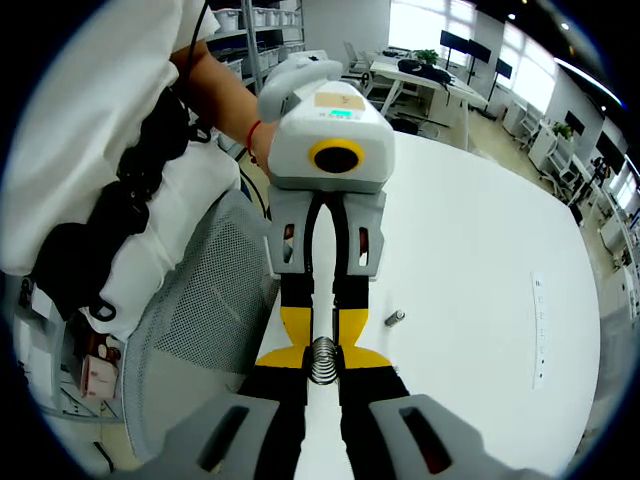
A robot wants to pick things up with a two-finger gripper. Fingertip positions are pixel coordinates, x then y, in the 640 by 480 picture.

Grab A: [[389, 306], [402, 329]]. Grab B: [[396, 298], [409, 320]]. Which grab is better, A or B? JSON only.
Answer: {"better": "A", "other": "slips"}

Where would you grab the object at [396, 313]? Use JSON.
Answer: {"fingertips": [[393, 332], [395, 306]]}

